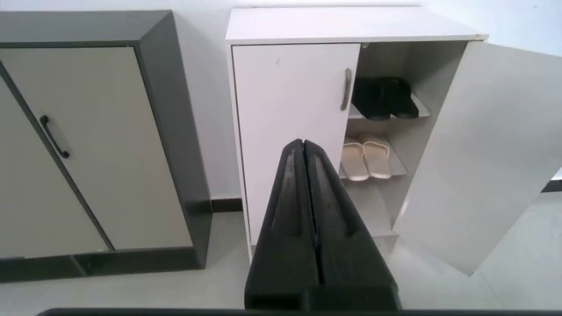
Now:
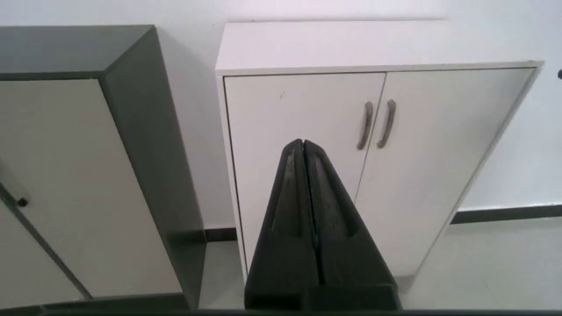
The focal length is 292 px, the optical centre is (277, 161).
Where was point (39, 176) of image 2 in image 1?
[81, 132]
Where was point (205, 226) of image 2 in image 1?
[211, 197]
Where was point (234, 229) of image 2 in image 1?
[239, 200]
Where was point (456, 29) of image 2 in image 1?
[427, 13]
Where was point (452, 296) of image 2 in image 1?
[433, 257]
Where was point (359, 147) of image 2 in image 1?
[342, 108]
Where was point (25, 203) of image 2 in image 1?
[67, 155]
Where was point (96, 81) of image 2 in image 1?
[131, 48]
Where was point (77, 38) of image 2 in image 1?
[110, 19]
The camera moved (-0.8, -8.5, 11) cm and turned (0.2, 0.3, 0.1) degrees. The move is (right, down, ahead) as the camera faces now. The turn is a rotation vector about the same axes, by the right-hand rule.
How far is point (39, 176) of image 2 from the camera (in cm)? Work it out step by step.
In image 1: (81, 132)
Lens distortion: small
With the camera's turn undone = (81, 132) rotated by (-0.2, -0.3, -0.1) degrees = (79, 133)
Shift in y = 133 − 176 = -43 px
Pixels from centre = 133 − 161 = -28 px
Depth = (focal length × move down − pixels from centre × move ahead) / shift = (292 × (-8.5) − (-28) × 11) / (-43) = (-2482 − (-308)) / (-43) = -2174 / (-43) = 50.6 cm
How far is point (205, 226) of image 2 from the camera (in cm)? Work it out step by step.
In image 1: (211, 197)
Lens distortion: small
With the camera's turn undone = (211, 197) rotated by (-0.2, -0.3, -0.1) degrees = (209, 198)
Shift in y = 198 − 226 = -28 px
Pixels from centre = 198 − 161 = 37 px
Depth = (focal length × move down − pixels from centre × move ahead) / shift = (292 × (-8.5) − 37 × 11) / (-28) = (-2482 − 407) / (-28) = -2889 / (-28) = 103.2 cm
